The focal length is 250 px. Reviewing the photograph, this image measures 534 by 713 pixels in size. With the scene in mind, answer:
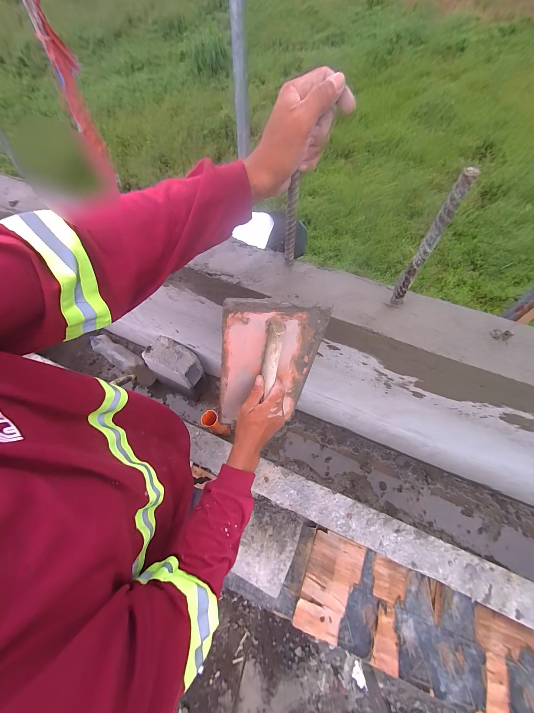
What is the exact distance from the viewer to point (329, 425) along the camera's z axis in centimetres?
102.1

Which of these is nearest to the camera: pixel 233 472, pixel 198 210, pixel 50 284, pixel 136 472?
pixel 50 284

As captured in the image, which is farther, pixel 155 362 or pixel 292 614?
pixel 292 614

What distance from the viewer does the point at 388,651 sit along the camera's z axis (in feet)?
3.209

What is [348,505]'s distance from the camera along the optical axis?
2.187 feet

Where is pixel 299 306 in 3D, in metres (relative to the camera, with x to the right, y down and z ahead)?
(0.050, -0.074, 0.375)

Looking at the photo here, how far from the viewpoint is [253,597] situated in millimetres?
1087

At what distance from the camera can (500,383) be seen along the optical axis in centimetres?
39.1

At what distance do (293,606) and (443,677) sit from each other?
0.633 meters

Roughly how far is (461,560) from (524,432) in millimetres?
381

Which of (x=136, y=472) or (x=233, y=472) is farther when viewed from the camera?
(x=233, y=472)

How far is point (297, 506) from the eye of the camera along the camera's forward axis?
67.8 cm

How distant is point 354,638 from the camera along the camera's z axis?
1010 mm

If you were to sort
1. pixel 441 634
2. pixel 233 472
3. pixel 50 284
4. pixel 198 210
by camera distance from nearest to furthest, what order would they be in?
pixel 50 284 < pixel 198 210 < pixel 233 472 < pixel 441 634

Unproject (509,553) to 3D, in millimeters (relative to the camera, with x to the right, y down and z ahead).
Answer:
(808, 652, 799)

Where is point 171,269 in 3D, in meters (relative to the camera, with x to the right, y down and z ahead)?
(-0.130, -0.118, 0.347)

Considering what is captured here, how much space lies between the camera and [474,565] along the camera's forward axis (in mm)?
598

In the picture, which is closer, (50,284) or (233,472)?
(50,284)

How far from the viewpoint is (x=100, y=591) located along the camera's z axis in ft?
0.637

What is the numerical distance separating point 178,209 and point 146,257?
71 mm

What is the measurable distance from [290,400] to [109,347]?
3.228 ft

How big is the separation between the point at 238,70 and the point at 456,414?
1199 millimetres

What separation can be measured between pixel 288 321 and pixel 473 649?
1601mm
